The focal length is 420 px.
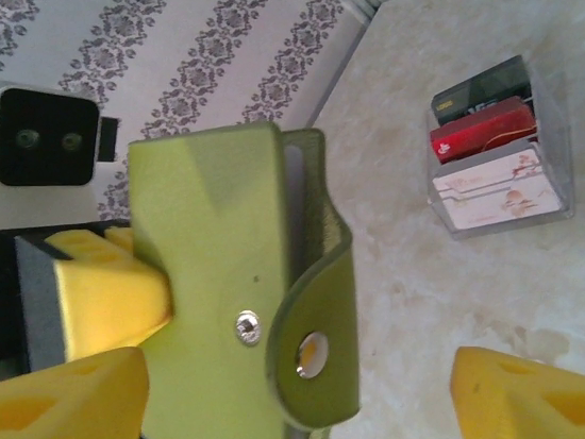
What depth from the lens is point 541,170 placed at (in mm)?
312

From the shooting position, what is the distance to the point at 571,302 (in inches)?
11.53

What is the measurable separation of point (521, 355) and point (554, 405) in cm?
27.3

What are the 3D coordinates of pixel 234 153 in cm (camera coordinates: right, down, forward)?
(-1.5, -1.7, 10.7)

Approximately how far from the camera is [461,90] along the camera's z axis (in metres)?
0.371

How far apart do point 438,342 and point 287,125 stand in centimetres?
54.3

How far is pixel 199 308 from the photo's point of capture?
0.126 m

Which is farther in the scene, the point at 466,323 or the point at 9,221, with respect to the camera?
the point at 466,323

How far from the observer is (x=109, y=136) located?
208 mm

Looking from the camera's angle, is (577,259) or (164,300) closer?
(164,300)

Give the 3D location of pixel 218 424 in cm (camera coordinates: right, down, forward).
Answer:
(-2.1, 6.0, 12.2)

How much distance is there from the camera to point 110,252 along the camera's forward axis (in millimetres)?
151

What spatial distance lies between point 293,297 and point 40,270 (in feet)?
0.328

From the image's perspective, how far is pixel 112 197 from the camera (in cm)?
69.1

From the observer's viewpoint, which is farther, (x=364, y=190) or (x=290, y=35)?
(x=290, y=35)

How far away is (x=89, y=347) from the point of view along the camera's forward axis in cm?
13.5

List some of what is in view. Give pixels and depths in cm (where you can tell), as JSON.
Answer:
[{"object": "clear sleeve", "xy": [555, 132]}, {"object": "card holder", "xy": [223, 291], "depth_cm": 11.7}]

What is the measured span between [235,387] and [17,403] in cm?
5.6
